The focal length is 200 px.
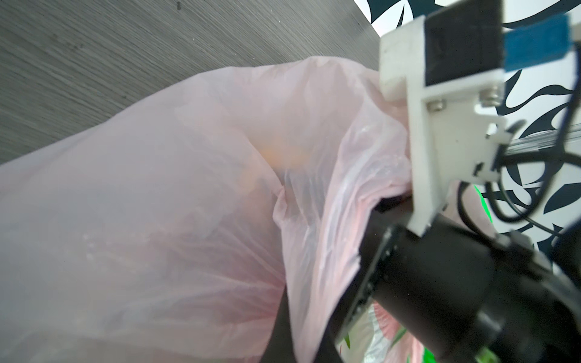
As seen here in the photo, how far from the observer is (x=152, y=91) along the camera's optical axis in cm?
17.0

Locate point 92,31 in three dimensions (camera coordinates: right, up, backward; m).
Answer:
(-0.156, 0.100, -0.153)

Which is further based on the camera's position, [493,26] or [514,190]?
[514,190]

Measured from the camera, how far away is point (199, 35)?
0.20 m

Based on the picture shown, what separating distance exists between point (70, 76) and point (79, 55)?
0.02 metres

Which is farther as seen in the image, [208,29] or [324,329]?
[208,29]

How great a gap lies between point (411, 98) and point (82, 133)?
20.2cm

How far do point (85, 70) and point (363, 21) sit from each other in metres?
0.49

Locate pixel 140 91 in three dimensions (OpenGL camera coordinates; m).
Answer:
(-0.128, 0.062, -0.164)

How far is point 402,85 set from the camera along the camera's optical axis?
8.8 cm

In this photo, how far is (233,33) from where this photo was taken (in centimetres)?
23.1

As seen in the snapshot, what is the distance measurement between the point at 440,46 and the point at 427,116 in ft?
0.08

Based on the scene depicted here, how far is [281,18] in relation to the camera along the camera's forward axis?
0.29m

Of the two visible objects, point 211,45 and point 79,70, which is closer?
point 79,70

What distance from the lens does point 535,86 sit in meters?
0.56

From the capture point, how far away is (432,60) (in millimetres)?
81

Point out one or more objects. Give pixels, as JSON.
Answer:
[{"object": "orange citrus", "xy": [279, 157]}]

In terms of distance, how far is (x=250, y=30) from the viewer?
0.25 meters
